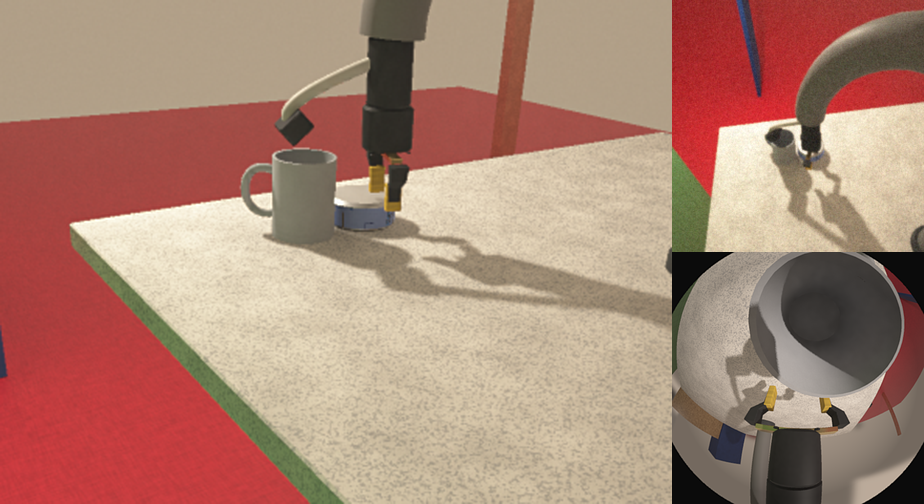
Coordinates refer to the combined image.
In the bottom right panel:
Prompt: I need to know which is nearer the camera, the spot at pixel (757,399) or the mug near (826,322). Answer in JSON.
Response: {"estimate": "mug near (826,322)"}

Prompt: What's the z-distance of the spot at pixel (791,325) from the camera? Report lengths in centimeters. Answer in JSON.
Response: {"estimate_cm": 9.6}

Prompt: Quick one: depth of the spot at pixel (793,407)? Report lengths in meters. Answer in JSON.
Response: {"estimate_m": 0.245}

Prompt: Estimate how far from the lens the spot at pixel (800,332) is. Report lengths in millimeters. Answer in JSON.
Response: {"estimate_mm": 103}

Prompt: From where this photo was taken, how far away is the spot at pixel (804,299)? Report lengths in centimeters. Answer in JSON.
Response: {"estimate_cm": 7.3}

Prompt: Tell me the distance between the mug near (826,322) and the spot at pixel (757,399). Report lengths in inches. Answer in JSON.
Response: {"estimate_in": 9.3}

